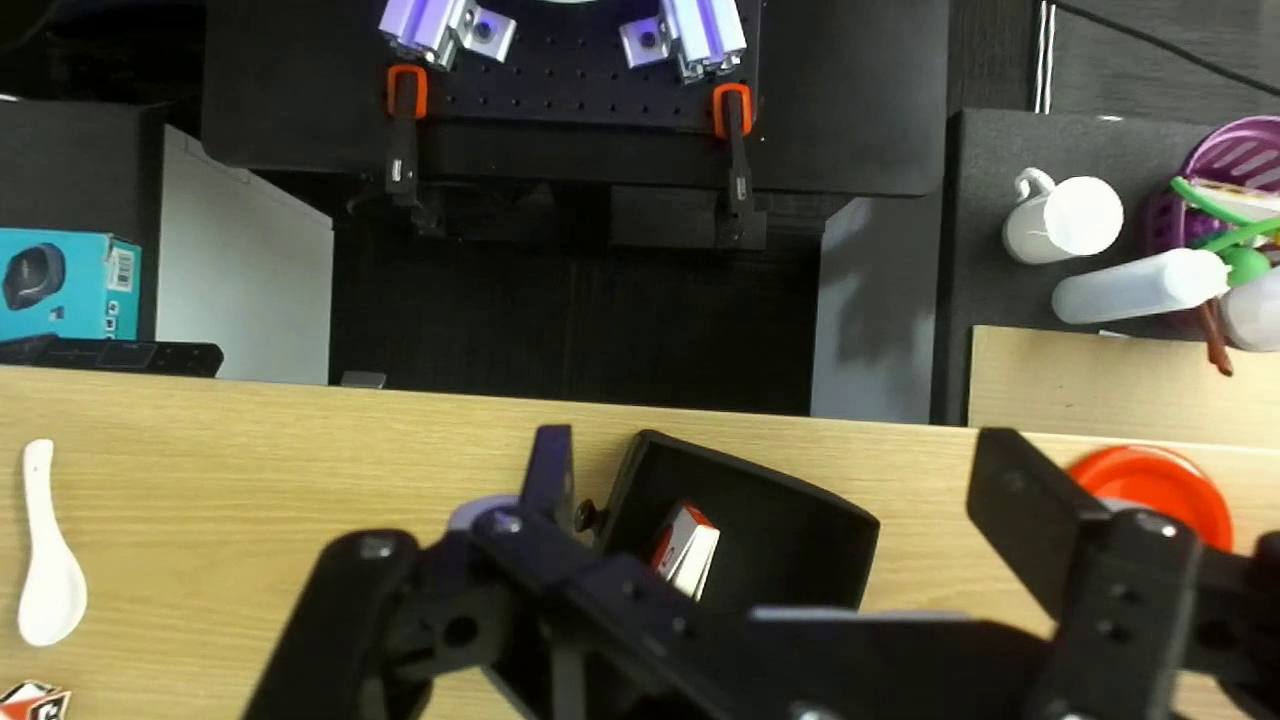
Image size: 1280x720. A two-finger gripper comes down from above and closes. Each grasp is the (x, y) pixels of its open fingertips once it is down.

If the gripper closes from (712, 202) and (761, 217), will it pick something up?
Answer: Yes

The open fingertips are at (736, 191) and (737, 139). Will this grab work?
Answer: No

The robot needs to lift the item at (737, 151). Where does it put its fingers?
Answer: [[713, 157], [755, 156]]

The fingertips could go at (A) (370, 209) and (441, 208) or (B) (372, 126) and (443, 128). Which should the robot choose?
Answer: B

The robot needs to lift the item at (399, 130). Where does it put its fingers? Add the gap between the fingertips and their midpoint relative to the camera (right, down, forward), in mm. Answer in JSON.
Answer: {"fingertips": [[384, 133], [433, 137]], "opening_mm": 38, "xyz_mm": [-179, -177, 571]}

